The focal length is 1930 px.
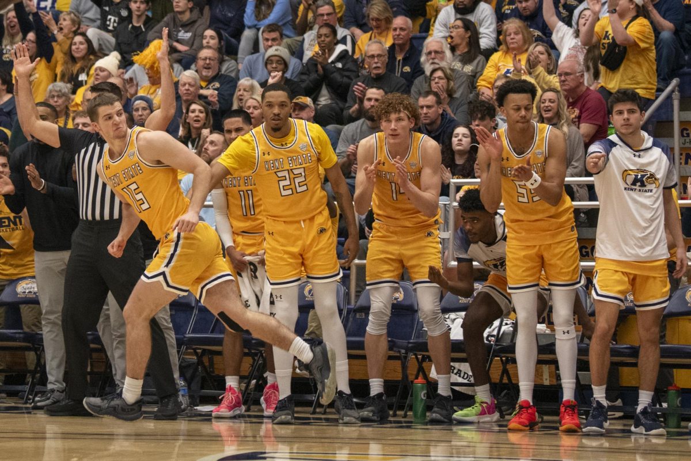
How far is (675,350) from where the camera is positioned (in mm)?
14109

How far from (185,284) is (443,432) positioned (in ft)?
6.35

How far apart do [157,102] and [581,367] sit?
8.75 meters

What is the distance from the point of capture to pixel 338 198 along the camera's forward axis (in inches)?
572

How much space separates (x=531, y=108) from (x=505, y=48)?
7.22m

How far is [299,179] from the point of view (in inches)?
566

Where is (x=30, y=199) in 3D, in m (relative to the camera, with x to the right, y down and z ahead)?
(-2.66, -0.26, 16.30)

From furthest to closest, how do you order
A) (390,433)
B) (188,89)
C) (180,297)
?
(188,89) → (180,297) → (390,433)

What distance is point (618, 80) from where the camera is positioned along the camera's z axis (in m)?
19.6

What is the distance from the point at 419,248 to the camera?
1481cm

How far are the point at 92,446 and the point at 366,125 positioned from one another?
997cm

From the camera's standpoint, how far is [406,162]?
1482cm

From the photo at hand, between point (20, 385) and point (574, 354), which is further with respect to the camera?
point (20, 385)

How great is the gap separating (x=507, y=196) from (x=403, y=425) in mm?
1816

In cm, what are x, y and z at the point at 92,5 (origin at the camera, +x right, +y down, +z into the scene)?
(-396, -353, 3023)

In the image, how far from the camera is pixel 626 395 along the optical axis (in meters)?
16.3

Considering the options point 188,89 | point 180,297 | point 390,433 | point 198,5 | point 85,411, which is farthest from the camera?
point 198,5

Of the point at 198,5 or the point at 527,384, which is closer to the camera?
the point at 527,384

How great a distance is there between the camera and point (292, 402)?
14055 mm

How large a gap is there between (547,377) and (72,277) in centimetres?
431

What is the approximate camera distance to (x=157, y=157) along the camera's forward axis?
41.5ft

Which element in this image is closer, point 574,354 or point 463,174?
point 574,354

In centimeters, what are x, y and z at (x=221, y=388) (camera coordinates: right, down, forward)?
(-119, 152, 1855)
